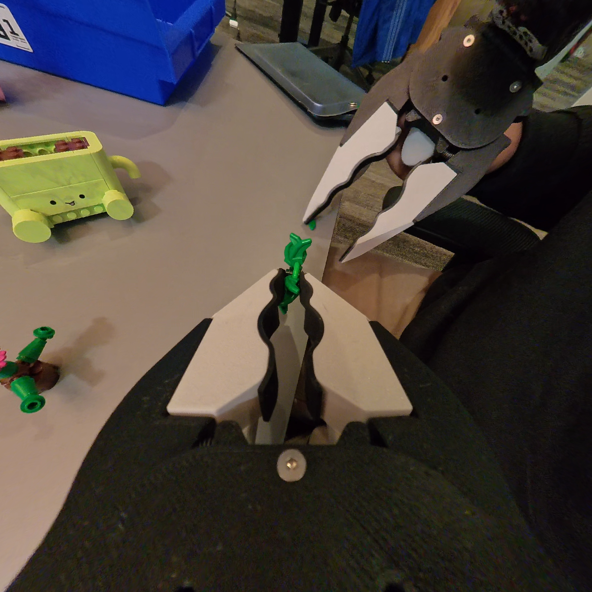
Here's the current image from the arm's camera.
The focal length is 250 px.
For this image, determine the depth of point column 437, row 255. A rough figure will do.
Approx. 124 cm.
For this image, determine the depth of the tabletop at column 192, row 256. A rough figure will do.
Approx. 19 cm.
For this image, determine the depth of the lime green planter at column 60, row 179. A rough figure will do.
Approx. 15 cm.
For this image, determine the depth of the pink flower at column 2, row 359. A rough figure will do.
Approx. 10 cm.
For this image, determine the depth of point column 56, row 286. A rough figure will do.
Approx. 16 cm.
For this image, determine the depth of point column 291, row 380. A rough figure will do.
Approx. 16 cm.
